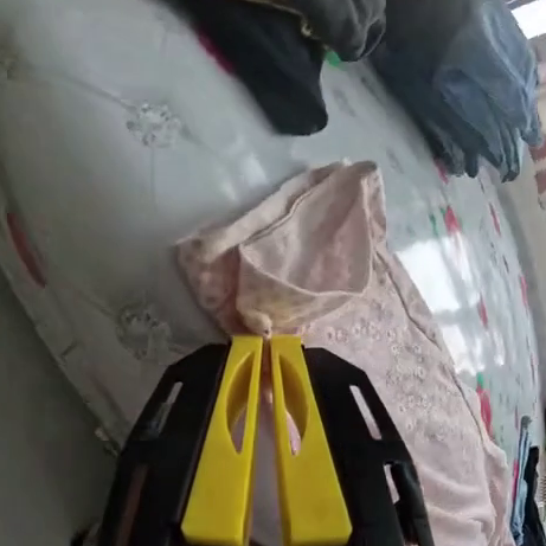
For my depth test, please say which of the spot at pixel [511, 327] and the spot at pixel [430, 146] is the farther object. the spot at pixel [511, 327]
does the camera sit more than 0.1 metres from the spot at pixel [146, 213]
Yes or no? yes
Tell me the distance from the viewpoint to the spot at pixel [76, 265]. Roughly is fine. about 0.17 metres
